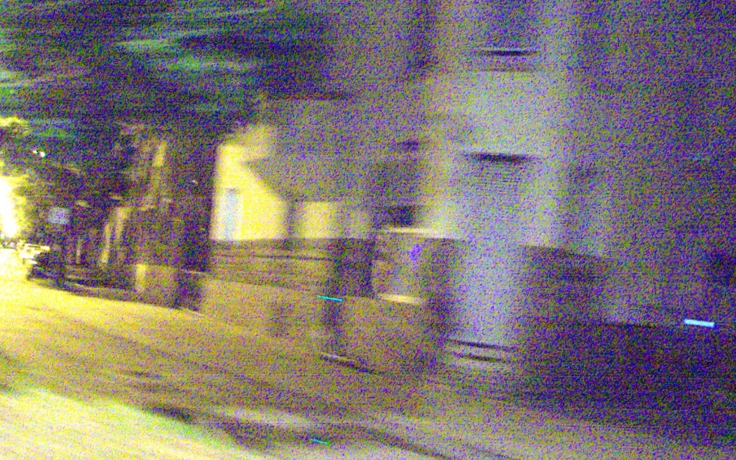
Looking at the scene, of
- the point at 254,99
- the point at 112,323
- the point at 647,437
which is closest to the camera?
the point at 254,99

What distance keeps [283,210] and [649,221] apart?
7.41 meters

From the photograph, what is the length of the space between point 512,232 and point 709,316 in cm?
638

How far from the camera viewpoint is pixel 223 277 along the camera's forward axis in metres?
18.3

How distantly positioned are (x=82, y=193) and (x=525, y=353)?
784 inches

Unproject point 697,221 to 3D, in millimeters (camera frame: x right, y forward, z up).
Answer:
(6511, 14547, 124)

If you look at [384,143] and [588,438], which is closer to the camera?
[588,438]

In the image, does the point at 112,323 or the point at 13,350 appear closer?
the point at 13,350

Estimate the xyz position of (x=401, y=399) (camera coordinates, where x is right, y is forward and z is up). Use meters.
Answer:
(0.45, 9.51, -2.26)

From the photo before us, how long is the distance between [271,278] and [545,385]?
6.98 m

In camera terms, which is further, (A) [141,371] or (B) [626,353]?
(B) [626,353]

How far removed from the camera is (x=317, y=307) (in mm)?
13706

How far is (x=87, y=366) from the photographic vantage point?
932 centimetres

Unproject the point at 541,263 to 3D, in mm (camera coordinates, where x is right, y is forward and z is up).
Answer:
(2698, 11173, -520)

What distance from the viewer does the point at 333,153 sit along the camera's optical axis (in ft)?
45.4

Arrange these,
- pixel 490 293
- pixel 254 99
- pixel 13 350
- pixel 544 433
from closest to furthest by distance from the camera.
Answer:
pixel 254 99 < pixel 544 433 < pixel 13 350 < pixel 490 293

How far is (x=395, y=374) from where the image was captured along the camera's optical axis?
11.7 meters

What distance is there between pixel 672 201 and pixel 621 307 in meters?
2.50

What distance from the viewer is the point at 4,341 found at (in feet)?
34.7

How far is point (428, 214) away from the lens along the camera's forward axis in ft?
38.1

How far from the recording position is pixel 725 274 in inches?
619

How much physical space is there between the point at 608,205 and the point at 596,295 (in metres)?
1.50

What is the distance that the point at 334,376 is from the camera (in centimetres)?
1081
